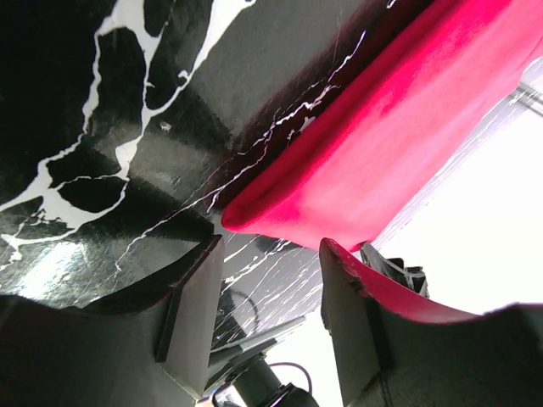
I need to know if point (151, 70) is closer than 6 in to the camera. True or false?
True.
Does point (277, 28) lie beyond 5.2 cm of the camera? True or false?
True.
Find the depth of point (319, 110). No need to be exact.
I'd say 13 cm.
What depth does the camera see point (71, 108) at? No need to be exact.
Looks like 7 cm.
